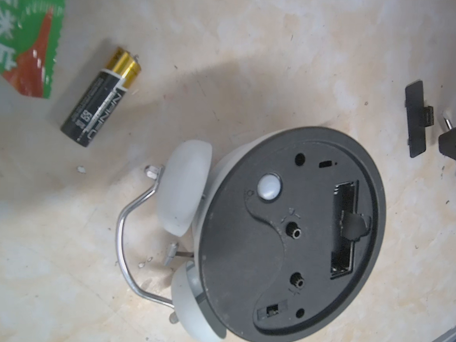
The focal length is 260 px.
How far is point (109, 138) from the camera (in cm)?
14.2
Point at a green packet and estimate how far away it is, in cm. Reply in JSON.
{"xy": [0, 1], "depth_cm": 8.2}
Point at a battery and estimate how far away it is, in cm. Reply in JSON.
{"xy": [111, 84], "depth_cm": 12.6}
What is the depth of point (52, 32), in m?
0.10
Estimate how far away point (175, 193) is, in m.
0.12
